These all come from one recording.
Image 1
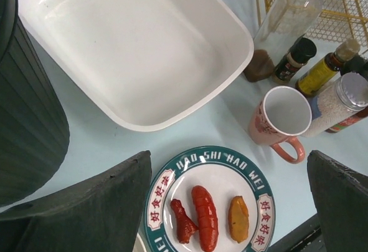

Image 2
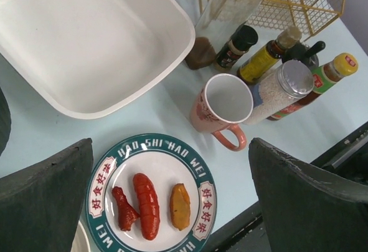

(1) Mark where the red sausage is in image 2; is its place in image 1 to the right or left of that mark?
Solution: right
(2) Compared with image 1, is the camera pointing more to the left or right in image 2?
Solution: right
